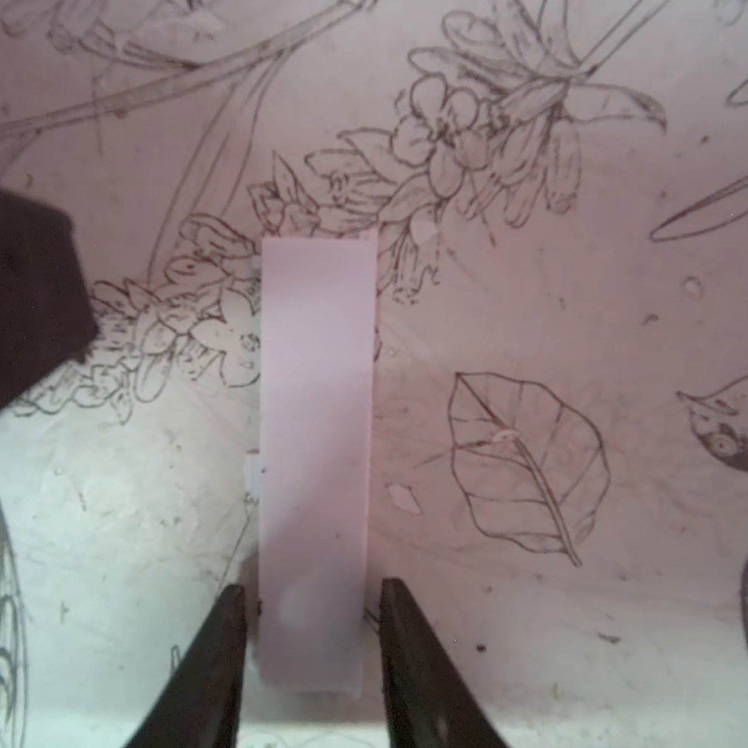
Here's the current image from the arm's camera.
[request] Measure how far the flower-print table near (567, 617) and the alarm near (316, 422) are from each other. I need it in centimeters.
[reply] 7.4 centimeters.
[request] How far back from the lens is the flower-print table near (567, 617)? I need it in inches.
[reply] 3.9 inches.
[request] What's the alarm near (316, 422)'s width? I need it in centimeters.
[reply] 2.4 centimeters.
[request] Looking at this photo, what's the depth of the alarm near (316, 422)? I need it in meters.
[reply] 0.090 meters.
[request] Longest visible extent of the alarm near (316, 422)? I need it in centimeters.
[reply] 9.4 centimeters.
